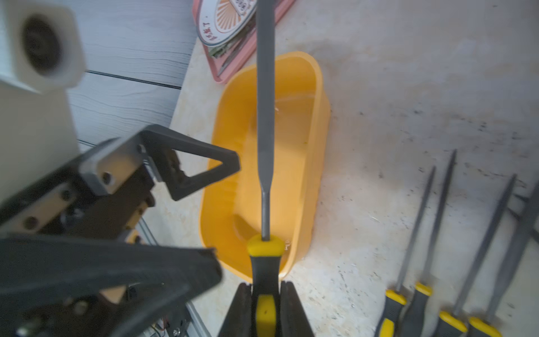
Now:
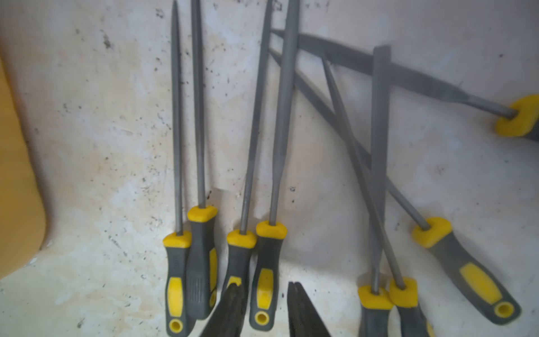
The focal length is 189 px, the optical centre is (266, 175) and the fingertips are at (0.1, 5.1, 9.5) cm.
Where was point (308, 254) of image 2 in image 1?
out of view
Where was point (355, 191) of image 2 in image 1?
out of view
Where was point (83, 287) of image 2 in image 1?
[309, 292]
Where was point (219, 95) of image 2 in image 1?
[453, 221]
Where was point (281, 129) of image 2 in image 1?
[510, 261]
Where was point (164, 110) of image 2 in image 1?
[406, 217]
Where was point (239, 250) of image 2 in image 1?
[450, 327]
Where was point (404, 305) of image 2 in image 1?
out of view
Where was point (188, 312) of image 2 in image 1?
out of view
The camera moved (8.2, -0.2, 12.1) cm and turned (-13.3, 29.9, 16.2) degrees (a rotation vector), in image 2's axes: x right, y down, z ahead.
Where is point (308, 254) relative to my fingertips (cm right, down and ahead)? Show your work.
Same point in image 1: out of view, so can't triangulate
Depth ≈ 11.0 cm
Right of the camera ≈ 2.5 cm
Down from the camera ≈ 4.3 cm
From the fingertips = (right, down, depth) − fingertips = (2.5, 4.3, 11.0) − (0.1, 5.1, 9.5) = (2.4, -0.8, 1.5) cm
Between the fingers? no
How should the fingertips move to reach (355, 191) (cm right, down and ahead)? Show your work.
Same point in image 1: out of view, so can't triangulate
Depth ≈ 10.1 cm
Right of the camera = (x − centre x) × depth / focal length = (355 − 266) × 10.1 / 189 = 4.8 cm
Down from the camera = (y − centre y) × depth / focal length = (191 − 175) × 10.1 / 189 = 0.9 cm
From the fingertips = (right, down, depth) − fingertips = (4.8, 0.9, 10.1) − (0.1, 5.1, 9.5) = (4.7, -4.2, 0.6) cm
Between the fingers? no
